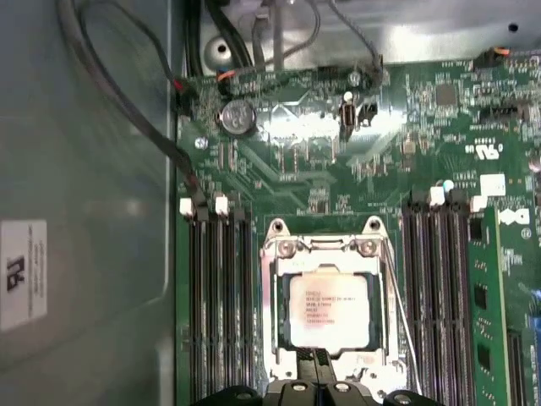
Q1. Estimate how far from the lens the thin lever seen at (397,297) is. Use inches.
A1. 7.4 inches

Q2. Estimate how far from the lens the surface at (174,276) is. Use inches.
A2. 7.8 inches

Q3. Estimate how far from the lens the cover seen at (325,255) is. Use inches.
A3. 7.4 inches

